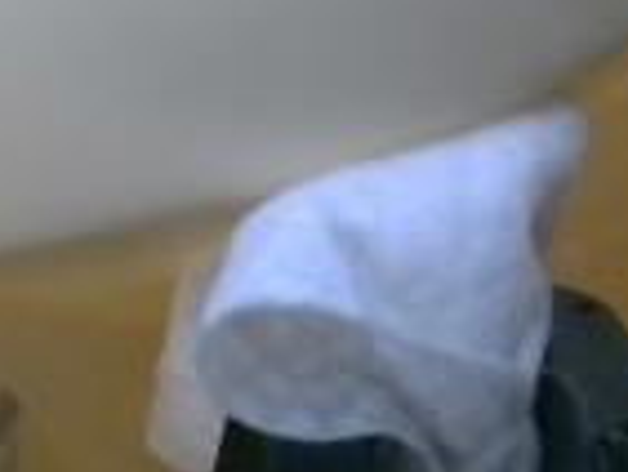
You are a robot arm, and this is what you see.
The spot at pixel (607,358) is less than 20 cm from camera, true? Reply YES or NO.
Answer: YES.
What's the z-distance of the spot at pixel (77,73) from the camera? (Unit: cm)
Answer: Approx. 7.5 cm.
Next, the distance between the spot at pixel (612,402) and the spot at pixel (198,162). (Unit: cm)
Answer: Approx. 3.8 cm.
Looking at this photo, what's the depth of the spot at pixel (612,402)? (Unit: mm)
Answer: Approx. 77 mm.
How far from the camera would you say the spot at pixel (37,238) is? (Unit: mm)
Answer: Approx. 83 mm.
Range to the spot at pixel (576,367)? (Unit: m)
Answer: Approx. 0.083 m.
